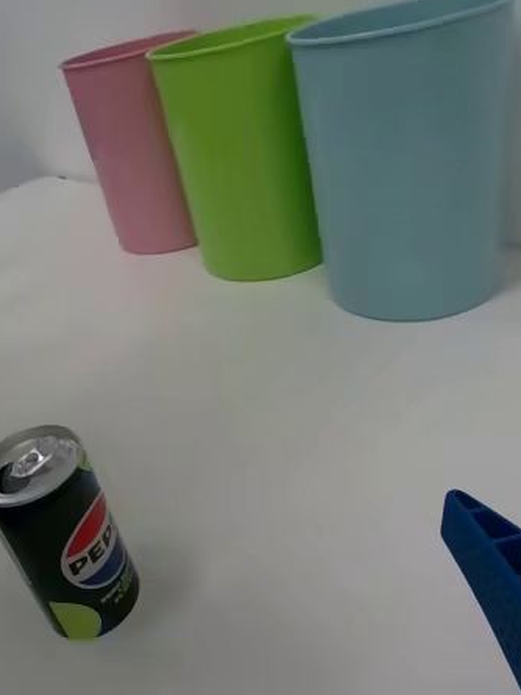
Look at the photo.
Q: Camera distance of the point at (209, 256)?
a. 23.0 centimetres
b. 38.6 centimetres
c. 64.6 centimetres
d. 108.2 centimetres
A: c
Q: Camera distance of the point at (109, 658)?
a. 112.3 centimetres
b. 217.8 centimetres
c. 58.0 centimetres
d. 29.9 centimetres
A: d
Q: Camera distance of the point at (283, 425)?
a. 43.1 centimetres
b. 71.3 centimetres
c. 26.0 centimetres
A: a
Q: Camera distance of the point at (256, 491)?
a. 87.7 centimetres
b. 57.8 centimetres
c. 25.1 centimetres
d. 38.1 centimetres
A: d
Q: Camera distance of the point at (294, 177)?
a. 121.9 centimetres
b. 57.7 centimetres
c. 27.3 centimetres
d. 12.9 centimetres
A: b
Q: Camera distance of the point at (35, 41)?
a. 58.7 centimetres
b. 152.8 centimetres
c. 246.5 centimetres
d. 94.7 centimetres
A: d
